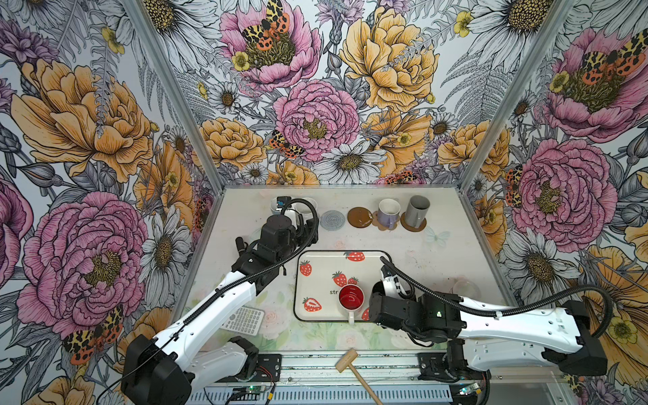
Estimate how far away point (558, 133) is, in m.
0.768
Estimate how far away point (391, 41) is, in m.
0.827
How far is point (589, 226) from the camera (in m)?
0.673
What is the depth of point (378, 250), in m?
0.995
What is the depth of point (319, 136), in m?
1.087
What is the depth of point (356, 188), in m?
1.280
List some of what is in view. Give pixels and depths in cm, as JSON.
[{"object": "wooden mallet", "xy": [347, 360], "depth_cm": 75.0}]
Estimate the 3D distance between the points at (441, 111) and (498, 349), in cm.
82.1
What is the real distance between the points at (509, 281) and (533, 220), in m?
0.260
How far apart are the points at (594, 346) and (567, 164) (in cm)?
55.0
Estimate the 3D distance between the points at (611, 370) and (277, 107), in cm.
123.6
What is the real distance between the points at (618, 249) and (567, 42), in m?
0.591
